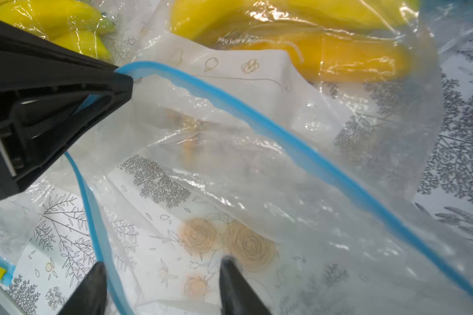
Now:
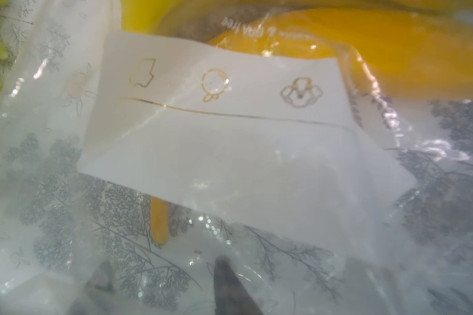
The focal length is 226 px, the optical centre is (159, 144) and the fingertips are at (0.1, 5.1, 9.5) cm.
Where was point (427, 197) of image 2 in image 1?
[357, 140]
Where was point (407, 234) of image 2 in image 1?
[342, 161]
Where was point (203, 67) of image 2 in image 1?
[207, 56]
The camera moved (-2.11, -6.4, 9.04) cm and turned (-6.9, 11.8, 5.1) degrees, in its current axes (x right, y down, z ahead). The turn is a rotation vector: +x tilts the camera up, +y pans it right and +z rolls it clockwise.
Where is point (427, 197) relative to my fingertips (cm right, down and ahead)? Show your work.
Match in image 1: (357, 140)
Lens distortion: small
Without the rotation = (357, 140) rotated by (6.9, -11.8, -5.1) degrees = (286, 101)
Shift in x = 286 - 427 = -141 px
Pixels from centre = 286 - 159 = 127 px
Depth = (focal length * move right - pixels from centre * move ahead) / shift = (226 * (-2.11) - 127 * 9.04) / (-141) = (-476.86 - 1148.08) / (-141) = -1624.94 / (-141) = 11.5 cm
Right of the camera ≈ 13.7 cm
Down from the camera ≈ 2.5 cm
From the fingertips = (right, down, depth) - fingertips = (13.7, 2.5, 11.5) - (0.1, 5.1, 9.5) = (13.6, -2.6, 2.0) cm
Between the fingers? no
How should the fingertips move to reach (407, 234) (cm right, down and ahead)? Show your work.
Match in image 1: (342, 161)
Lens distortion: small
Without the rotation = (342, 161) rotated by (6.9, -11.8, -5.1) degrees = (275, 121)
Shift in x = 275 - 407 = -132 px
Pixels from centre = 275 - 159 = 116 px
Depth = (focal length * move right - pixels from centre * move ahead) / shift = (226 * (-2.11) - 116 * 9.04) / (-132) = (-476.86 - 1048.64) / (-132) = -1525.5 / (-132) = 11.6 cm
Right of the camera ≈ 12.8 cm
Down from the camera ≈ 4.3 cm
From the fingertips = (right, down, depth) - fingertips = (12.8, 4.3, 11.6) - (0.1, 5.1, 9.5) = (12.7, -0.8, 2.1) cm
Between the fingers? no
